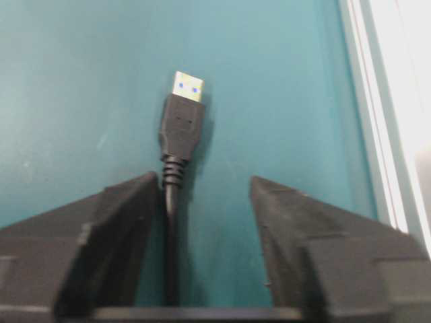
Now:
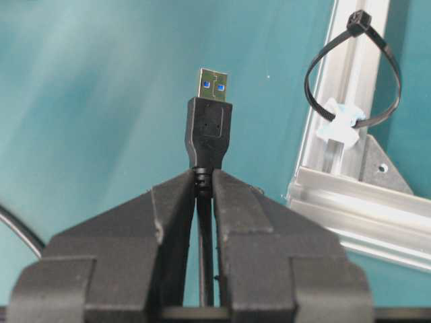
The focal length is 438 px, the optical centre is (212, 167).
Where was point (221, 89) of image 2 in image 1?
moved
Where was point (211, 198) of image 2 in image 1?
moved
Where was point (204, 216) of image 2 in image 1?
moved
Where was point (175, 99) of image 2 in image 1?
out of view
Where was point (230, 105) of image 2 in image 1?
moved
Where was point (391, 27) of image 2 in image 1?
out of view
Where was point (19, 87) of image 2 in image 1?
out of view
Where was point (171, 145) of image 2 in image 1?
out of view
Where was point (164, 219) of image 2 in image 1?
on the gripper
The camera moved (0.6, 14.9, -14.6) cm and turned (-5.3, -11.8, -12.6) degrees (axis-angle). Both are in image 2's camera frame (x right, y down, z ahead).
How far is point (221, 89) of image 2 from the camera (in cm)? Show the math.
Same point in image 1: it moved, so can't triangulate
Estimated depth ≈ 15.9 cm
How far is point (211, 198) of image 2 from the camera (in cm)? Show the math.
Same point in image 1: it moved, so can't triangulate
Estimated depth ≈ 14.6 cm
